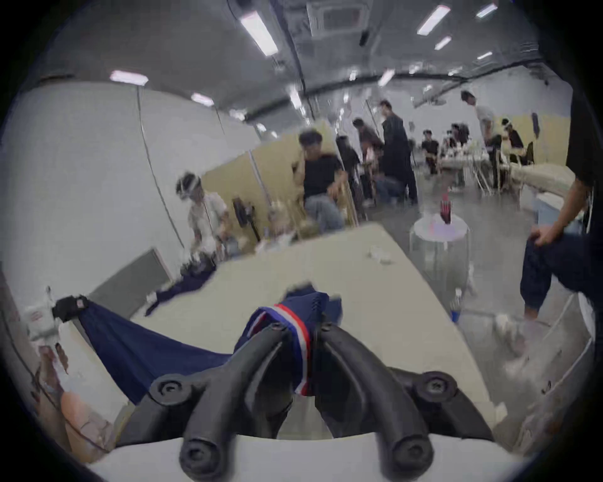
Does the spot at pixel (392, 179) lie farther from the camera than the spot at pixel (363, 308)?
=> Yep
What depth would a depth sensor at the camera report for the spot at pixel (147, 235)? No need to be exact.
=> Approximately 1.4 meters
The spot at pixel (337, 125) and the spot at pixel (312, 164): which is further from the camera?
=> The spot at pixel (337, 125)
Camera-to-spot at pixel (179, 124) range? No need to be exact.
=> Approximately 2.0 meters
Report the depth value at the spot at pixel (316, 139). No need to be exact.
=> Approximately 1.5 meters
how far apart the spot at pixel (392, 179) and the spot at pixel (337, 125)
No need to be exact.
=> Approximately 5.2 meters
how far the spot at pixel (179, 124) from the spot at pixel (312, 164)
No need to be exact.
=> Approximately 2.4 meters
